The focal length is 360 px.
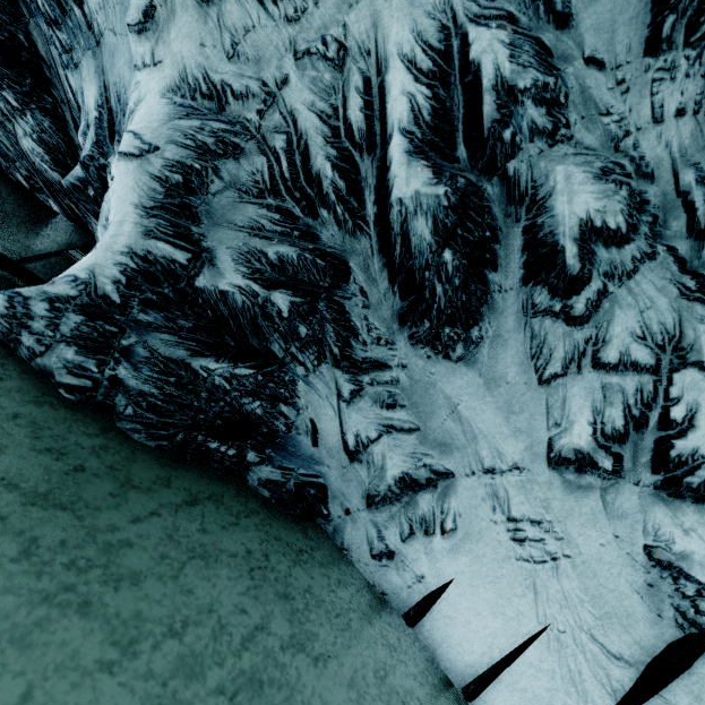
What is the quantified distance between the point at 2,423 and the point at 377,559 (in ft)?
3.05

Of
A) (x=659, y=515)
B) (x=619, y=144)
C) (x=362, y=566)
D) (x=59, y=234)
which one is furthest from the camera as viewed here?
(x=59, y=234)

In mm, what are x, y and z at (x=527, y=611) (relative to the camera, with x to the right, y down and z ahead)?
(446, 659, 930)

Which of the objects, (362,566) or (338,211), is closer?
(338,211)

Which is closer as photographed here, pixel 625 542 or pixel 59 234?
pixel 625 542

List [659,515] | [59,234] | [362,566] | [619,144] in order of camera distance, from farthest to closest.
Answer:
[59,234] → [362,566] → [659,515] → [619,144]

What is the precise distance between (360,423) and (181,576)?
0.51m

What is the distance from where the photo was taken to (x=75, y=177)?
1202mm

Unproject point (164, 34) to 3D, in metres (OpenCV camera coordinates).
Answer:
(-0.47, -0.79, 0.90)

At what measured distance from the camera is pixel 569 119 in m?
0.79

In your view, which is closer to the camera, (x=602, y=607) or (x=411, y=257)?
(x=411, y=257)

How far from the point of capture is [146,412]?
32.8 inches

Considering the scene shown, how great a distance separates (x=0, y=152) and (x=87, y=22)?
71cm

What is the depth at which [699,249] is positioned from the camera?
2.61 feet

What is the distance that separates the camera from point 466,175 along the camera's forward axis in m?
0.81

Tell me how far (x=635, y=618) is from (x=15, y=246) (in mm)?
1948

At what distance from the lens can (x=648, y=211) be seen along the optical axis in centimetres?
79

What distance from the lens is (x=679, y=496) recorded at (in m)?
0.83

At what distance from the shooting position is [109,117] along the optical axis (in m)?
1.13

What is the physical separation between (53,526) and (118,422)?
0.29 metres

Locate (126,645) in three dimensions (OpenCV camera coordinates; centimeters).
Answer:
(-31, 41, 51)

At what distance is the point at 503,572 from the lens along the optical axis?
37.4 inches

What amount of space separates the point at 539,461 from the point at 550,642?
0.45 meters
